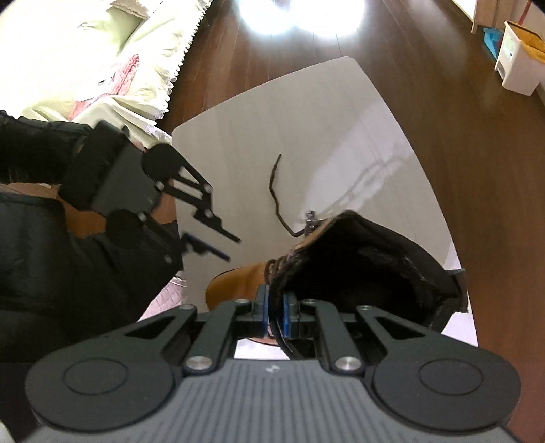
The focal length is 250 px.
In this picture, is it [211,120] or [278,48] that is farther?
[278,48]

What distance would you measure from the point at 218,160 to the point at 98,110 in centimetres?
97.5

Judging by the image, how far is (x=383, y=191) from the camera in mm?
309

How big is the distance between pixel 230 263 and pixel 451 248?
308 millimetres

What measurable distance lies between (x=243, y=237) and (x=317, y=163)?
0.496ft

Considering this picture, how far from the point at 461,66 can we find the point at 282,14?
1299 mm

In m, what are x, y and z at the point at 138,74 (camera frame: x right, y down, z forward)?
(-0.790, -0.914, 1.101)

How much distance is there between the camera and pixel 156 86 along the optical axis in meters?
1.163

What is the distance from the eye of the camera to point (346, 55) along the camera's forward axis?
1111mm

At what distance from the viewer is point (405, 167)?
0.304 m

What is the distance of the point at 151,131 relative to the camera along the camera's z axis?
1133mm

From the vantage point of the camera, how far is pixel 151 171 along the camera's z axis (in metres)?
0.211

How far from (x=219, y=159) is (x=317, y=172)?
171 mm

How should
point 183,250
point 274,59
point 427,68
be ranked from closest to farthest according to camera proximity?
point 183,250, point 427,68, point 274,59

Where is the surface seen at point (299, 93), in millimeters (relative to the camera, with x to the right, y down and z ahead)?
(43, -236, 385)

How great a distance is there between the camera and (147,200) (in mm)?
214

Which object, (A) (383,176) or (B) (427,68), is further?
(B) (427,68)

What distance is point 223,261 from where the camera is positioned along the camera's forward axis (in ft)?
1.214

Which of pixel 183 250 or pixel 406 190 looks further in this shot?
pixel 406 190

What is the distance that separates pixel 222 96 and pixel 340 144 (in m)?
1.241

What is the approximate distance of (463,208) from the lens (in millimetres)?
810

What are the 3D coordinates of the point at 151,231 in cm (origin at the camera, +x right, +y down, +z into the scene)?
(-11.9, 0.1, 22.5)

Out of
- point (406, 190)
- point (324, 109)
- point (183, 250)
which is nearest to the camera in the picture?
point (183, 250)
